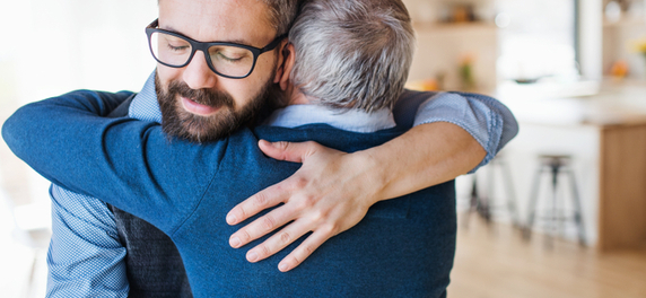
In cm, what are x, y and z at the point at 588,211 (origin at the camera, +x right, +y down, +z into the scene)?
(195, 46, 461)

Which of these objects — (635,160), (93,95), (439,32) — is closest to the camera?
(93,95)

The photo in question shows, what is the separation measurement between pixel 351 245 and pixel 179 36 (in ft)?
1.44

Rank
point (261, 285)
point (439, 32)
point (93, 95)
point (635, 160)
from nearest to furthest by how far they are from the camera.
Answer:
point (261, 285) < point (93, 95) < point (635, 160) < point (439, 32)

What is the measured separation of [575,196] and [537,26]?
3.46 metres

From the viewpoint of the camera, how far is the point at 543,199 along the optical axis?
499 centimetres

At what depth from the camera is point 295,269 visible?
99 cm

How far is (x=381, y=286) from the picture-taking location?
1.03m

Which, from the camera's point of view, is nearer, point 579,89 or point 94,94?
point 94,94

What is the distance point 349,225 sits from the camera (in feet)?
3.27

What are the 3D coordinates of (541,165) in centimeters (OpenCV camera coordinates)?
(166, 12, 476)

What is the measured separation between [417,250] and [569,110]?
4.75 m

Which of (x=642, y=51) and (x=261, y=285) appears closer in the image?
(x=261, y=285)

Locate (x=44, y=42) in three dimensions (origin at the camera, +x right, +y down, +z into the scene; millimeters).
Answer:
(-2160, -828, 4872)

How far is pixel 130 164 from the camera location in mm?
961

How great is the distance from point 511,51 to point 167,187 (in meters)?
7.00

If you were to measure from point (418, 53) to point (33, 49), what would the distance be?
3.57m

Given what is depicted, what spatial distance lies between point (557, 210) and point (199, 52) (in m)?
4.39

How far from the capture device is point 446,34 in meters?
6.71

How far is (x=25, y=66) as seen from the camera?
15.9 ft

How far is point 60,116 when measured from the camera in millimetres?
1066

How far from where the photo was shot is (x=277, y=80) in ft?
3.81

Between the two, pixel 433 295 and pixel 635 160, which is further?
pixel 635 160
